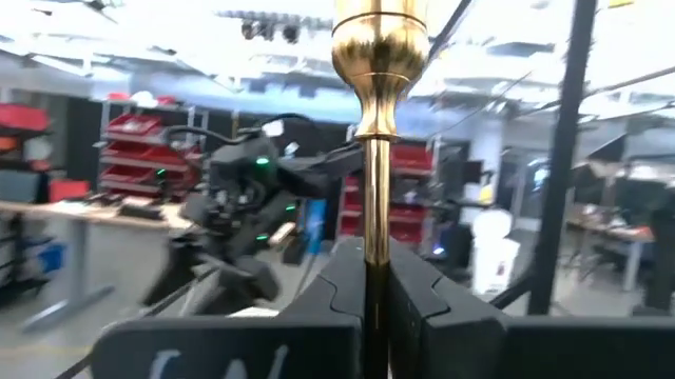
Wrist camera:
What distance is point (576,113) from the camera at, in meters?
0.679
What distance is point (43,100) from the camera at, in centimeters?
434.5
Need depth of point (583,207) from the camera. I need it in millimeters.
4354
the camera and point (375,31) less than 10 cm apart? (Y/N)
Y
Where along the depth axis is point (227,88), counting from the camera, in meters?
4.917
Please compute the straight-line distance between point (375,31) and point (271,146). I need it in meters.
0.364
